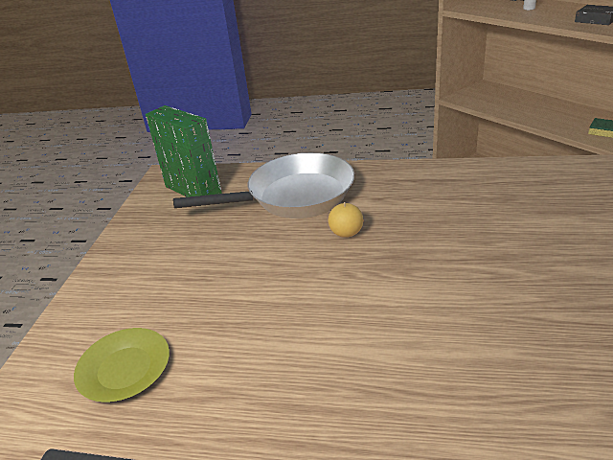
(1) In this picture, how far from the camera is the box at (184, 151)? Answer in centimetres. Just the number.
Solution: 120.7
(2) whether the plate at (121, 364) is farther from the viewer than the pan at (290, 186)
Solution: No.
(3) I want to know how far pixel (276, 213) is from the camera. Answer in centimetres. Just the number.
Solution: 118.9
